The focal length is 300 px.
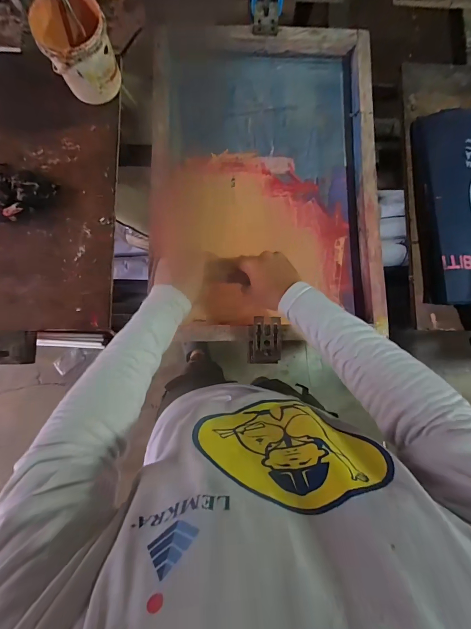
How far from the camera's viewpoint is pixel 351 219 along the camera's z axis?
63.5cm

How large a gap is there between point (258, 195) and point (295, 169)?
0.100m

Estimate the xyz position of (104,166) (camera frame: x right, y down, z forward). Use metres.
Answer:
(-0.273, -0.308, 0.628)

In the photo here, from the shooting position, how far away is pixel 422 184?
2.048 ft

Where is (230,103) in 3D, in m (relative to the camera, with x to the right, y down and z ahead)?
(-0.012, -0.453, 0.647)

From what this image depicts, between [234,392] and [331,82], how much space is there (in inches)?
27.72

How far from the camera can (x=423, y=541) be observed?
0.638 ft

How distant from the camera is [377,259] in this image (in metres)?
0.591

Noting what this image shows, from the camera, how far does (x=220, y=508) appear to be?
0.215 metres

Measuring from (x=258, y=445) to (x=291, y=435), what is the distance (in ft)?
0.137

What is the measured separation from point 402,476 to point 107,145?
0.748 meters

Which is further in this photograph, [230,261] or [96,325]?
[96,325]

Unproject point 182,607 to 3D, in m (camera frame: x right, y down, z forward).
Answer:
(-0.028, 0.154, 0.159)

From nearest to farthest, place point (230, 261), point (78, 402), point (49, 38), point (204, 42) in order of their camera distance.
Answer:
point (78, 402), point (230, 261), point (49, 38), point (204, 42)

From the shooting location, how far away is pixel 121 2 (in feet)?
5.772

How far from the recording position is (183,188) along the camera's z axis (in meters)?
0.618

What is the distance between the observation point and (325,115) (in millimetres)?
661

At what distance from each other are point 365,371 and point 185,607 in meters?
0.301

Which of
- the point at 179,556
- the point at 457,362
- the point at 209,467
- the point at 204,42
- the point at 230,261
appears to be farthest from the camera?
the point at 457,362

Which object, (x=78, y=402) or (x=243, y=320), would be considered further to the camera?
(x=243, y=320)

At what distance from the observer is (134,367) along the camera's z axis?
1.281 ft

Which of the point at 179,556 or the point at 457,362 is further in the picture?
the point at 457,362

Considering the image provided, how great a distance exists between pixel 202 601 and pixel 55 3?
0.884 metres
